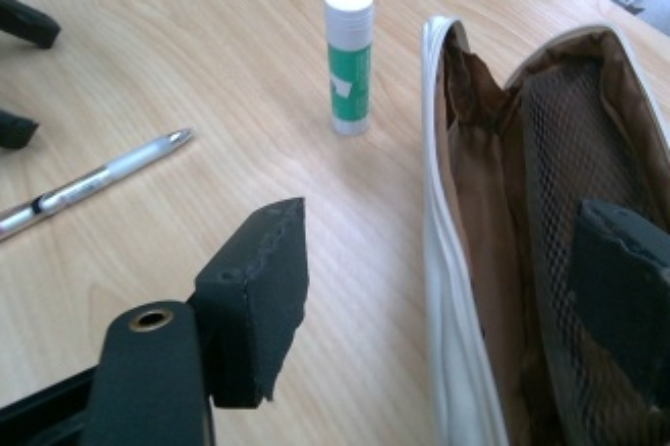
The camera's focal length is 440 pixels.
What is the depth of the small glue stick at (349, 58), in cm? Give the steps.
Actual size ≈ 2.3 cm
Endpoints: (328, 58), (369, 58)
Apparent size = 369 - 328 = 41 px
Distance from the camera = focal length · actual size / apparent size = 440 · 2.3 / 41 = 24.7 cm
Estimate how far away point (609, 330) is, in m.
0.083
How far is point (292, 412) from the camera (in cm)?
20.7
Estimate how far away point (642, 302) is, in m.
0.074
